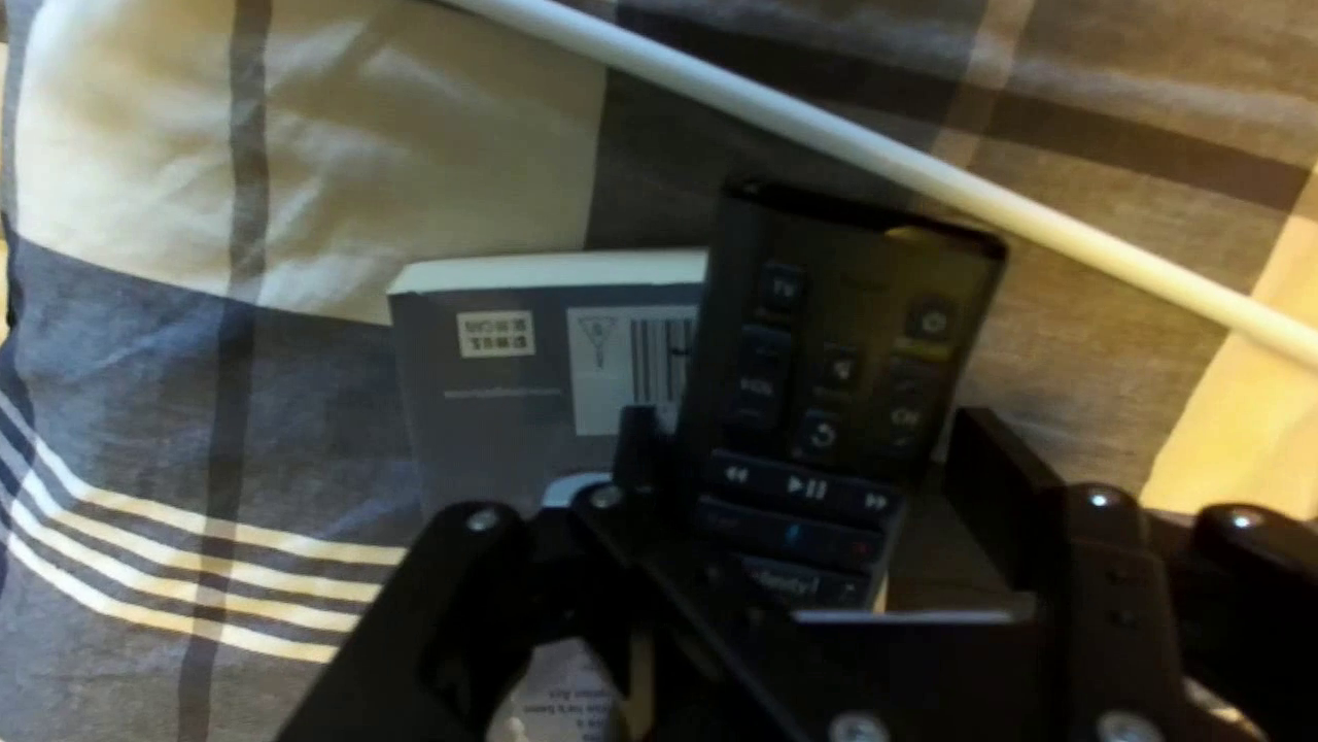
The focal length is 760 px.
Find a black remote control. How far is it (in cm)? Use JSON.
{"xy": [839, 361], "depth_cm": 13.5}
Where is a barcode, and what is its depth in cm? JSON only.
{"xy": [659, 361], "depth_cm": 15.8}
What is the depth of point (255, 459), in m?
0.19
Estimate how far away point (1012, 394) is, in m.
0.17
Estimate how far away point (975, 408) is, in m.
0.16
